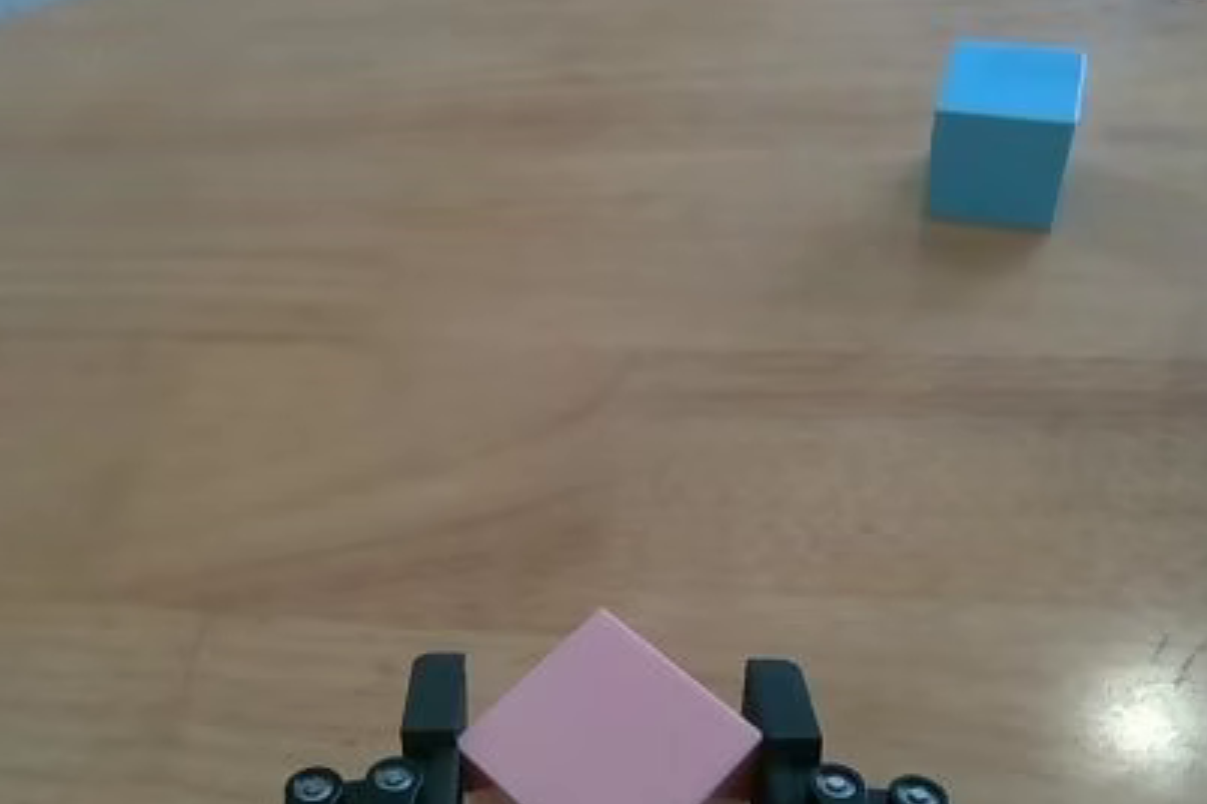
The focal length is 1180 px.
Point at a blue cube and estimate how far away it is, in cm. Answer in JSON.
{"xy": [1010, 97], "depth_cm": 26.0}
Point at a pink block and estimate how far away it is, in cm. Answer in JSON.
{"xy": [611, 763], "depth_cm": 16.1}
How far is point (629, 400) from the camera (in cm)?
25.4
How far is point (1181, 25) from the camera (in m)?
0.322
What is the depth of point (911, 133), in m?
0.304
